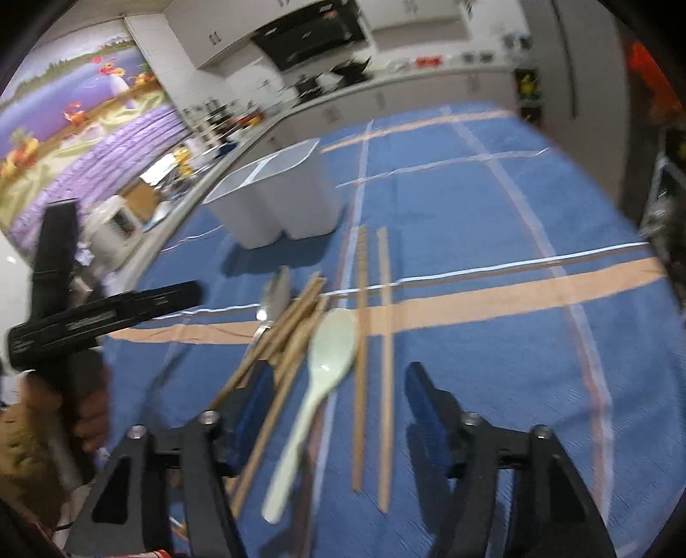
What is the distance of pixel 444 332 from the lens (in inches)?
6.71

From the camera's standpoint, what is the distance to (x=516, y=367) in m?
0.134

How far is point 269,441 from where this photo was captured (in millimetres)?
167

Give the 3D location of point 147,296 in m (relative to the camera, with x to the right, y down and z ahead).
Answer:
(-0.119, 0.000, 0.133)

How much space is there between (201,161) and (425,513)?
1.981 metres

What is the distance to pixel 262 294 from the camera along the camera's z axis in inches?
10.76

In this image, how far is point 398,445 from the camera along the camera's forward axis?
0.136 meters

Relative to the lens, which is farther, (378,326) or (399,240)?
(399,240)

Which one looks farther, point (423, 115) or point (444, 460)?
point (423, 115)

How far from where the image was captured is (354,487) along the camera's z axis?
128 mm

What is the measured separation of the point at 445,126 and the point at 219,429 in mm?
540

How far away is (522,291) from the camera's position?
6.34 inches

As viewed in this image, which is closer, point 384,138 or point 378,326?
point 378,326

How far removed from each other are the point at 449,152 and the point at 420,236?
197 millimetres

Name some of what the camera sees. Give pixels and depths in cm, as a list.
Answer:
- cloth-covered bench (493, 241): 19.9 cm
- smooth pale plastic spoon (320, 386): 17.7 cm

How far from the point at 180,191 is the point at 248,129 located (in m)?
1.065

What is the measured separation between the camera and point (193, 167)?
58.22 inches

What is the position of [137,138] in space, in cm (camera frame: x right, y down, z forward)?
(-129.2, -101.6, 108.5)
